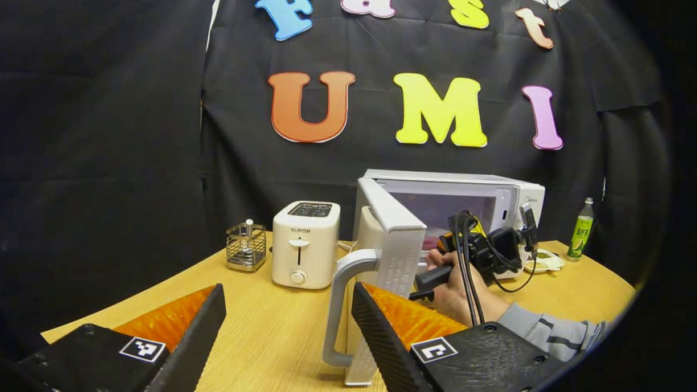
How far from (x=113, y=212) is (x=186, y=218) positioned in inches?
10.69

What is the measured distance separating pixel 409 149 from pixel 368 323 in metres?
0.80

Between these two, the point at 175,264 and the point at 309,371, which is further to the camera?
the point at 175,264

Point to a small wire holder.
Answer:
(247,247)

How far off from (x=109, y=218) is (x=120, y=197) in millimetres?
84

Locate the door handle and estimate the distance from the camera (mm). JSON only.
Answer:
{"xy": [339, 303], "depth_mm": 194}

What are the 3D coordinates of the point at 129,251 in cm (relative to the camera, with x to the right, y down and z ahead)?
(-67.4, 22.1, 57.7)

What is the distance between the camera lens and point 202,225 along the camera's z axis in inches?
32.84

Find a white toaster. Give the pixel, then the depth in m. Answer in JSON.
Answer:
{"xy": [306, 242], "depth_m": 0.437}

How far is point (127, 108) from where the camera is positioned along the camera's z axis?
1.711 feet

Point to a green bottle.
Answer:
(582, 229)

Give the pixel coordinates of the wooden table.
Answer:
(268,375)

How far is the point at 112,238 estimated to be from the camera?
52.5 cm

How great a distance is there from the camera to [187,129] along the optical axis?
73.4 cm

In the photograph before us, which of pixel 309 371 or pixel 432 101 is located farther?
pixel 432 101

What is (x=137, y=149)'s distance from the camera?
58.1 centimetres

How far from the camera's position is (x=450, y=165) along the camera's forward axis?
2.774 feet

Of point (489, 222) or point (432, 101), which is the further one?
point (432, 101)

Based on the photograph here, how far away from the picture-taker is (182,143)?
725 mm

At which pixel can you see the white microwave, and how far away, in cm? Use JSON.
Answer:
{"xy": [477, 194], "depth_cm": 47.0}

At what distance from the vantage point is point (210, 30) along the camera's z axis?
740mm

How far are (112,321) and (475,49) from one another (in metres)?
1.38

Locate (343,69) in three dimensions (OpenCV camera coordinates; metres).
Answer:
(0.001, -0.512, 0.823)
